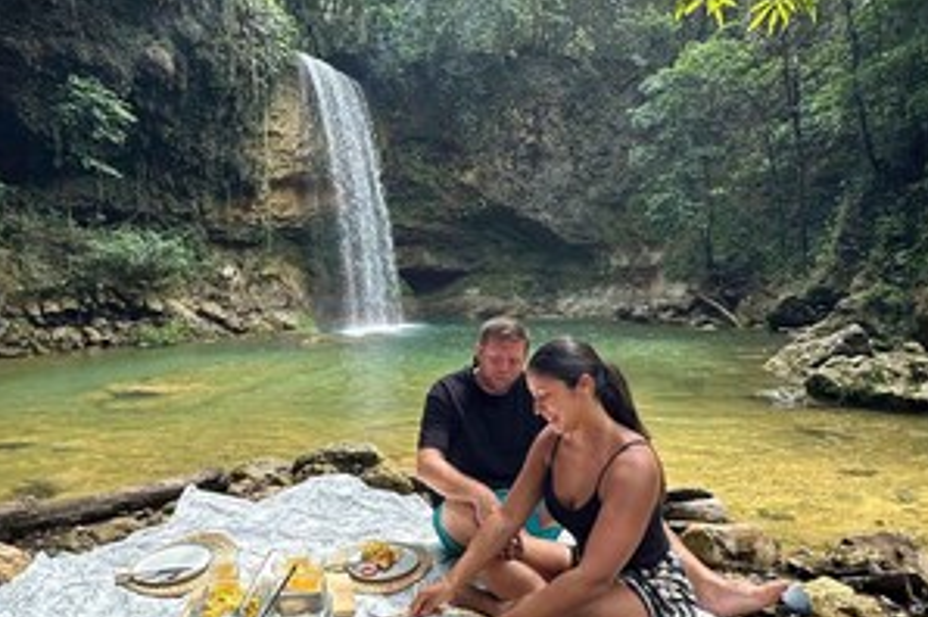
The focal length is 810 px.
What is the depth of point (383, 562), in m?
3.285
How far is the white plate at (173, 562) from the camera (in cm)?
341.8
